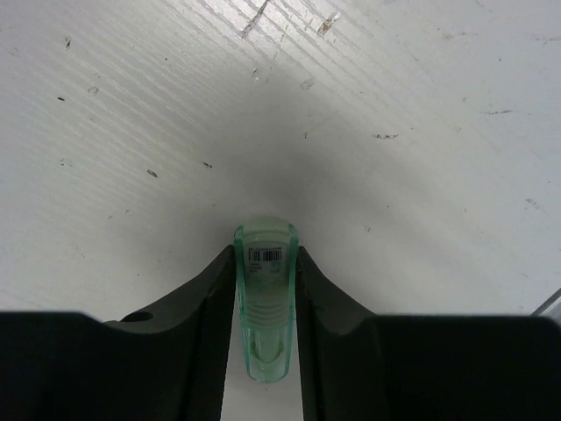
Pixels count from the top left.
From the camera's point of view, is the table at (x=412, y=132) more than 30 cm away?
no
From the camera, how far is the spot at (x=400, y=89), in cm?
12.7 cm
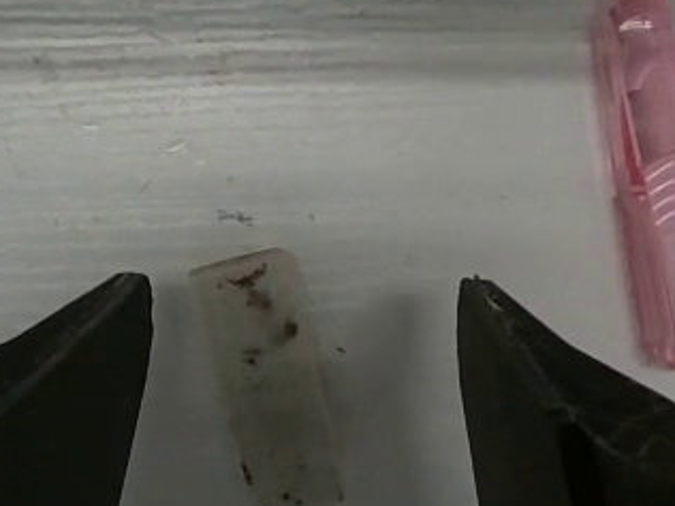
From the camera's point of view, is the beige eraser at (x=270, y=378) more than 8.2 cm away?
yes
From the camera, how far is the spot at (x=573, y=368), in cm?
10.0 cm
